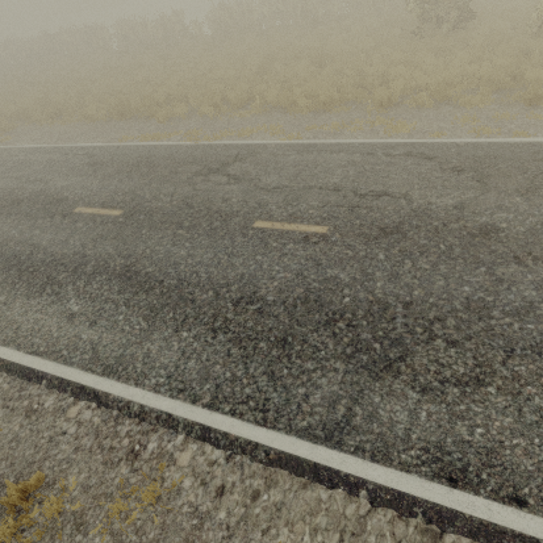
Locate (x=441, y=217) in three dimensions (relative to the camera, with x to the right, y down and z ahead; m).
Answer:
(2.86, -0.91, 6.78)

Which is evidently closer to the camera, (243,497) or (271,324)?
(243,497)

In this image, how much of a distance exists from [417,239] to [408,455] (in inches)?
133

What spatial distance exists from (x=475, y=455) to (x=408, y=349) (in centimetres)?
139

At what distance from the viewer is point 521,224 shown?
617 centimetres

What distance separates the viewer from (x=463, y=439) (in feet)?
14.0

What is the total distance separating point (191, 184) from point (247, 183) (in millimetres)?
1491

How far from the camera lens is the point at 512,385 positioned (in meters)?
4.47

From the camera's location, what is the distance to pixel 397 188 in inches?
305

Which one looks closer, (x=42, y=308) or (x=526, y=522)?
(x=526, y=522)

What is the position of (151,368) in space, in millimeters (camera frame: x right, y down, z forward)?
(-1643, 1342, 6164)

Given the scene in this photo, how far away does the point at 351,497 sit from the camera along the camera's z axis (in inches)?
171

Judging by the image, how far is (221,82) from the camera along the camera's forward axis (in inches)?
645

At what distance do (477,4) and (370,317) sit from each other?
18.1 metres

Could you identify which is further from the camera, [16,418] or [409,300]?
[16,418]

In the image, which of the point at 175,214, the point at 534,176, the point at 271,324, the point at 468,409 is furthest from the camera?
the point at 175,214

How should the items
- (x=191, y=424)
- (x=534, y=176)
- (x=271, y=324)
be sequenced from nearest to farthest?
(x=191, y=424) < (x=271, y=324) < (x=534, y=176)

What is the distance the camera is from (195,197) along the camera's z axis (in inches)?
371

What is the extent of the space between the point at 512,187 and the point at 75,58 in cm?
2877

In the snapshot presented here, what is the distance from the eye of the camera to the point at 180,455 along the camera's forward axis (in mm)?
5246

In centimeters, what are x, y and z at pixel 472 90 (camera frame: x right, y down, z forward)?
(558, -503, 1090)

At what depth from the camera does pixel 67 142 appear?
15375 millimetres

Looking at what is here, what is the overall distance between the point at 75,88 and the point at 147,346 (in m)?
18.5
